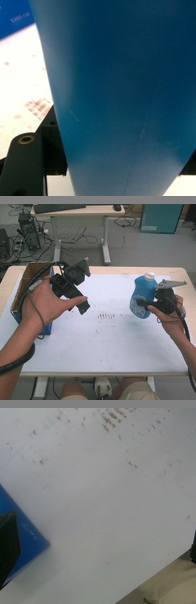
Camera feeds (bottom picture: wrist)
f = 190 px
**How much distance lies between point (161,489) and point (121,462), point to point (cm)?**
7.6 cm

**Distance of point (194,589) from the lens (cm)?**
41.1 cm

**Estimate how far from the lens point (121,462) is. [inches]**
12.2 in

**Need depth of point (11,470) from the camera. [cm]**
31.8 cm

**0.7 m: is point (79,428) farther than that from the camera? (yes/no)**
No

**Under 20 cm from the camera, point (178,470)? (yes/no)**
No

